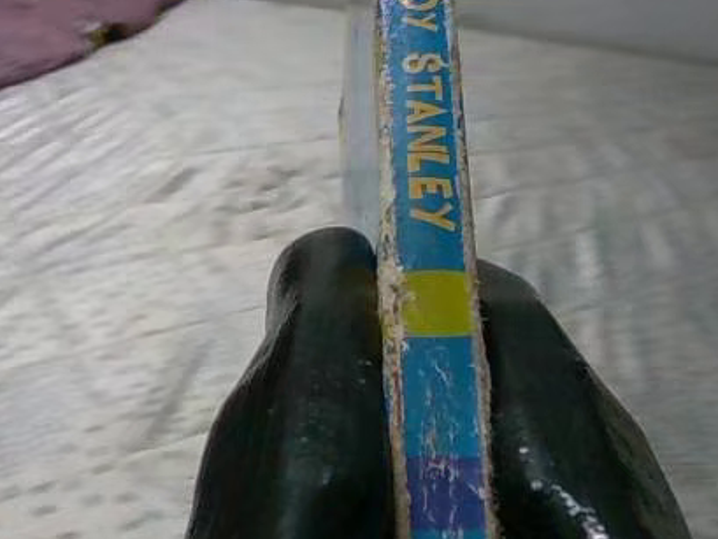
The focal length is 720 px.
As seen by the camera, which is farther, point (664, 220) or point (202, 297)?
point (664, 220)

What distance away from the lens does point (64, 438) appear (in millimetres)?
393

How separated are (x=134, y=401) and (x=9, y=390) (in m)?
0.073

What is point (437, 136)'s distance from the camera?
0.073 m

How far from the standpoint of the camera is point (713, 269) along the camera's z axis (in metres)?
0.637

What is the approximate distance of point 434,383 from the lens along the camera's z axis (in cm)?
6.3

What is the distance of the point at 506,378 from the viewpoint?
0.066 m

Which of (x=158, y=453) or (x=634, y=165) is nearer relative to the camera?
(x=158, y=453)

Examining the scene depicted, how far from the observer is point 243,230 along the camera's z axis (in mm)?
612

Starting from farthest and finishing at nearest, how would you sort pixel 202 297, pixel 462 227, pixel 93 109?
pixel 93 109
pixel 202 297
pixel 462 227

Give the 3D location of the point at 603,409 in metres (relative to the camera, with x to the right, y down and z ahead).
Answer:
(0.022, 0.013, 0.065)

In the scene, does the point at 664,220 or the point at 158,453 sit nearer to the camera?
the point at 158,453

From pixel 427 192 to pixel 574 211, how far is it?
67.7 cm

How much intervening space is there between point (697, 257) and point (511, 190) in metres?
0.190

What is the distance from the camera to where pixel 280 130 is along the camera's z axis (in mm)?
821

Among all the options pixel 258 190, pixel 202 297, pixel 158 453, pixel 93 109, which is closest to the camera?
pixel 158 453

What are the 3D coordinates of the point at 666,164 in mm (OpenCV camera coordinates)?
(373, -129, 857)

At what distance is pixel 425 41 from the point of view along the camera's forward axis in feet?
0.259

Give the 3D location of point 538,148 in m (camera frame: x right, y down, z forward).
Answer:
(0.218, -0.149, 0.858)

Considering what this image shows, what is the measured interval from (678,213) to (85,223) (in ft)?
1.905

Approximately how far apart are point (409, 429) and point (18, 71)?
984 millimetres

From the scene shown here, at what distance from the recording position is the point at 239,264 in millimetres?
563

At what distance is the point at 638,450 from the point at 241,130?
78.3cm
